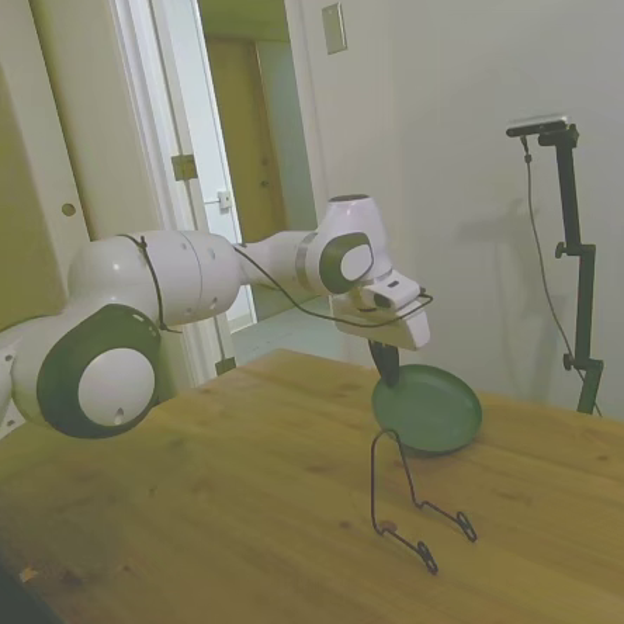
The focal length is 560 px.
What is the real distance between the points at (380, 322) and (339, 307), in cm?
10.0
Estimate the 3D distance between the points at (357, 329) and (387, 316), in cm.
9.0
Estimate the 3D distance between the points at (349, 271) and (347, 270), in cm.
0.4
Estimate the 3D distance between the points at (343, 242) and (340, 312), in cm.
22.9
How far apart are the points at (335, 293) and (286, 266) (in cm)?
8.4
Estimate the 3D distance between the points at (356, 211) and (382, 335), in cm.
22.1
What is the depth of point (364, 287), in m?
0.873
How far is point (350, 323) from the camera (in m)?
0.979
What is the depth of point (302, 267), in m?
0.793
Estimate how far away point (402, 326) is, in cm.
87.6
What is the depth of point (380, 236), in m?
0.856
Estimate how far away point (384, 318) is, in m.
0.905
